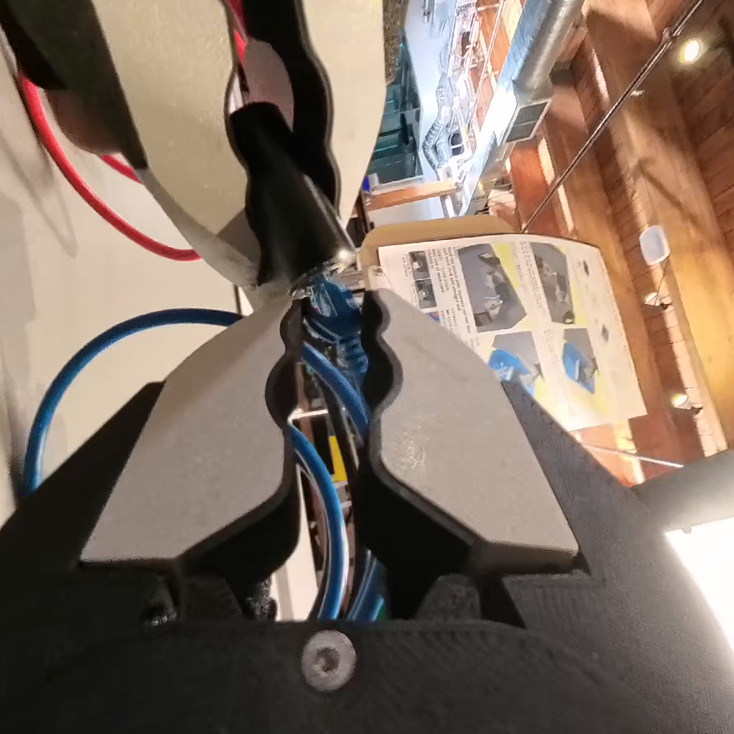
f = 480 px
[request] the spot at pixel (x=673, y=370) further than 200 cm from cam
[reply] Yes
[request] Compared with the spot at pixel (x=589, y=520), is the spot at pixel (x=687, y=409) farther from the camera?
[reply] Yes
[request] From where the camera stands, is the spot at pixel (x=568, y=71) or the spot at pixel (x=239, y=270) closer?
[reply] The spot at pixel (x=239, y=270)
